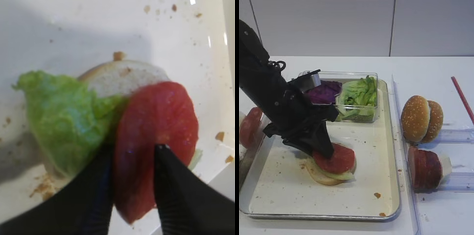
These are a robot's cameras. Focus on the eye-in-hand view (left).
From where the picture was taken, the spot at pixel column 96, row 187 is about 7.9 centimeters away.
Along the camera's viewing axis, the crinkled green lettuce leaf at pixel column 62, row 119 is 10.2 centimeters out.
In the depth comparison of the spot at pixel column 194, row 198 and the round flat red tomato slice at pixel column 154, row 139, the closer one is the spot at pixel column 194, row 198.
